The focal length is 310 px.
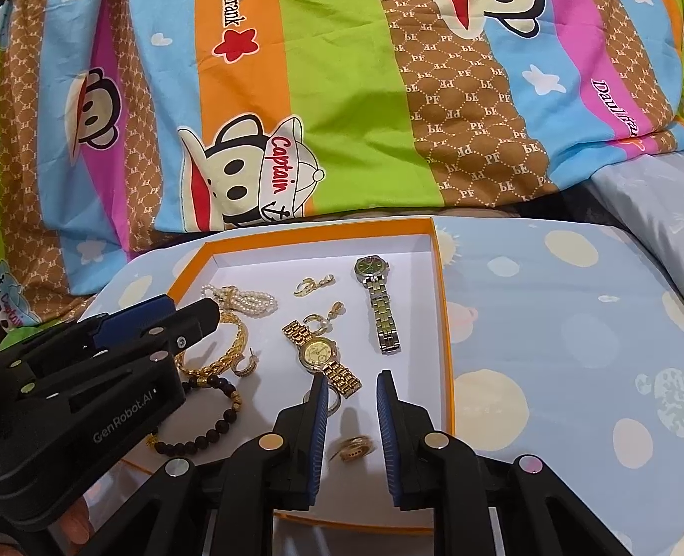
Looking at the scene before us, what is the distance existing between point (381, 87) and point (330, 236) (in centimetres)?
22.5

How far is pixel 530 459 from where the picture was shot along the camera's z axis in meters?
0.061

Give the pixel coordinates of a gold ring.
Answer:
(353, 451)

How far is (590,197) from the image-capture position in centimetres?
26.5

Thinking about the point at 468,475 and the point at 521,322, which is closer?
the point at 468,475

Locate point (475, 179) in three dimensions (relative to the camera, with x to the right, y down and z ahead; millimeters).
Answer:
(156, -119, 331)

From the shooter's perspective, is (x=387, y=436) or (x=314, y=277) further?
(x=314, y=277)

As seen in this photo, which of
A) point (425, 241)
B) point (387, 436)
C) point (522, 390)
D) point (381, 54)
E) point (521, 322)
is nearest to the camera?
point (387, 436)

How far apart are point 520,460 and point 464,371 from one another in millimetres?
95

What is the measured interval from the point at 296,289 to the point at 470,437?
0.537ft

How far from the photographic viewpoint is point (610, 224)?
24.3cm

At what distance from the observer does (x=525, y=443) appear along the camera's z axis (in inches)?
4.47

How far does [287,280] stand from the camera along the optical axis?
25.1cm

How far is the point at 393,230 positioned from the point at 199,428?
198 mm

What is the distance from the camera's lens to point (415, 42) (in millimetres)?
325

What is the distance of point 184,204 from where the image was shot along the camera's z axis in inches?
16.34

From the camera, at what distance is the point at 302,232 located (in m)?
0.257

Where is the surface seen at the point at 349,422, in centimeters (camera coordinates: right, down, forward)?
(0.4, 7.4, 14.7)
